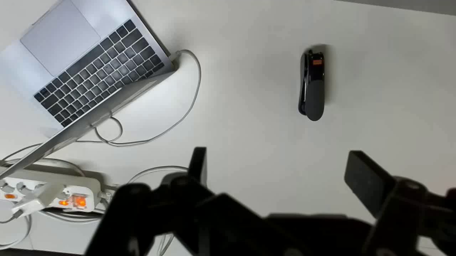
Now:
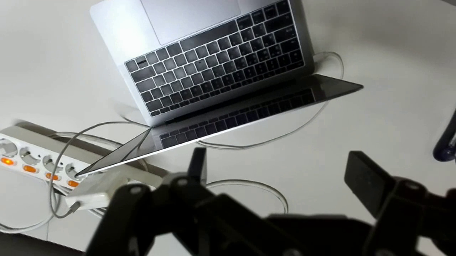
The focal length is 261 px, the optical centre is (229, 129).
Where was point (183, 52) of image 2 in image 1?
[71, 78]
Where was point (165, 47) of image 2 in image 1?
[57, 77]
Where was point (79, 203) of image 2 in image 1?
[21, 210]
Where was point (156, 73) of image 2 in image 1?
[58, 98]
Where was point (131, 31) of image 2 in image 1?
[28, 71]
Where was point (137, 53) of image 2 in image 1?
[39, 86]
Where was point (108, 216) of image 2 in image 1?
on the gripper
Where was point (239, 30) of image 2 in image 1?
[105, 51]
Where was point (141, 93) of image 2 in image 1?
[54, 116]
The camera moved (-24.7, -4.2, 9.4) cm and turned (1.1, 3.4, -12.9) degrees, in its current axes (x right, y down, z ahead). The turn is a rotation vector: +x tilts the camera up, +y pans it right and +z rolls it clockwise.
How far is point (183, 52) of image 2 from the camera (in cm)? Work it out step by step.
Same point in image 1: (71, 78)
Lens distortion: small
Corrected for the turn = (71, 78) rotated by (-1.1, -3.4, 12.9) degrees = (66, 45)
Shift in x = 66 − 183 = -117 px
Pixels from centre = 66 − 229 = -163 px
Depth = (focal length × move right − pixels from centre × move ahead) ÷ shift = (261 × (-24.7) − (-163) × 9.4) ÷ (-117) = (-6446.7 − (-1532.2)) ÷ (-117) = -4914.5 ÷ (-117) = 42.0 cm
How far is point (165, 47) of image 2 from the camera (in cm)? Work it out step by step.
Same point in image 1: (57, 77)
Lens distortion: small
Corrected for the turn = (57, 77) rotated by (-1.1, -3.4, 12.9) degrees = (51, 40)
Shift in x = 51 − 165 = -114 px
Pixels from centre = 51 − 229 = -178 px
Depth = (focal length × move right − pixels from centre × move ahead) ÷ shift = (261 × (-24.7) − (-178) × 9.4) ÷ (-114) = (-6446.7 − (-1673.2)) ÷ (-114) = -4773.5 ÷ (-114) = 41.9 cm
